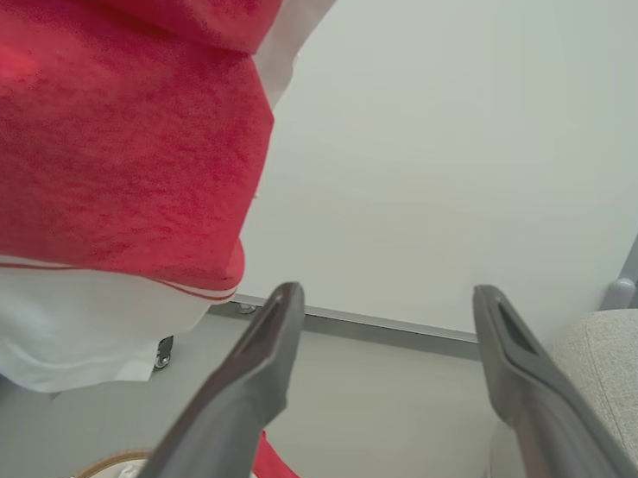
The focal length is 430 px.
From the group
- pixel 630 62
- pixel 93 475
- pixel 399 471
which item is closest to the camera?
pixel 93 475

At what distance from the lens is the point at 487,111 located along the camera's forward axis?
0.576 metres

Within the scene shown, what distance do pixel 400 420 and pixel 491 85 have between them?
1.730 feet

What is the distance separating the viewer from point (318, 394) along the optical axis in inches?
28.46

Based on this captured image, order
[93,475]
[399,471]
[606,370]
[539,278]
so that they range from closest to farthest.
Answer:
[606,370], [93,475], [399,471], [539,278]

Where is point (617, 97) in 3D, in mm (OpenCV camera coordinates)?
(395, -189, 520)

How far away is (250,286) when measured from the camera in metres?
0.824

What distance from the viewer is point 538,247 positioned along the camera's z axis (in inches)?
25.03

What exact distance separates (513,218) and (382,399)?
37.2 cm

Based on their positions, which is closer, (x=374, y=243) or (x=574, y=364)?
(x=574, y=364)

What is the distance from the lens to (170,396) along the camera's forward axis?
72.6 centimetres

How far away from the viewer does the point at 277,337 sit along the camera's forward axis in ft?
0.299

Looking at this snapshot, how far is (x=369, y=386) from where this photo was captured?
2.405 feet

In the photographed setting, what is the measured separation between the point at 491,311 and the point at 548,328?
71.6 cm

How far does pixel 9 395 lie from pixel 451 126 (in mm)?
830

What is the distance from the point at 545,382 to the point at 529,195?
61.2cm

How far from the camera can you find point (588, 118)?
541mm

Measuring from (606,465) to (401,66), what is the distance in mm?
599

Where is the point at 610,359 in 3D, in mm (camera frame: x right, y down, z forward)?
(249, 103, 328)

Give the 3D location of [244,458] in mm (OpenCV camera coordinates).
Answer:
(-13, 39, 76)

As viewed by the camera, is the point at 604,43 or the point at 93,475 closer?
the point at 93,475

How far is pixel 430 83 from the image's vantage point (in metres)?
0.582

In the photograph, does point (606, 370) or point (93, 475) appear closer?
point (606, 370)
